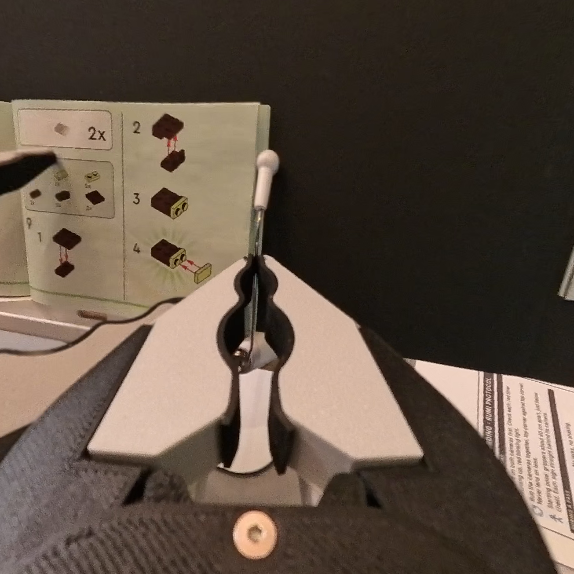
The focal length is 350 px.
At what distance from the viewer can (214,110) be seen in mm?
152

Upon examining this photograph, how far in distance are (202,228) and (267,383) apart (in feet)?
0.631

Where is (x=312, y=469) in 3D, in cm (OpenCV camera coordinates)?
(0.5, 3.7, 7.2)

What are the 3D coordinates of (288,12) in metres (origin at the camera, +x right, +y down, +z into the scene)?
(-0.001, -0.106, 0.138)

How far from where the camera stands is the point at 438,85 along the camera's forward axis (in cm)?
13.6

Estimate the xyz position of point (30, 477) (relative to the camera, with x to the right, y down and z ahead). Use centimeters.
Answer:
(-4.4, 3.2, 5.6)

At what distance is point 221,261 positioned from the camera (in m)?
0.167

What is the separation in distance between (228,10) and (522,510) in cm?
17.9

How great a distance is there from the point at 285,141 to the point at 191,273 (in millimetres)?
74

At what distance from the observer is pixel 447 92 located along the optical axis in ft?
0.446

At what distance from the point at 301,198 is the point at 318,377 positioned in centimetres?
9.5

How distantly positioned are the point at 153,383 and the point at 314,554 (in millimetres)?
46

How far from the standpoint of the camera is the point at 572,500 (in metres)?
0.255

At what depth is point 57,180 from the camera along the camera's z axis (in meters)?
0.170

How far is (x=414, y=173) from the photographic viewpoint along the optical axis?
145mm

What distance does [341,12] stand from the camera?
13.5 cm

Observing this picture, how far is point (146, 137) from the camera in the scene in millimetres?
160
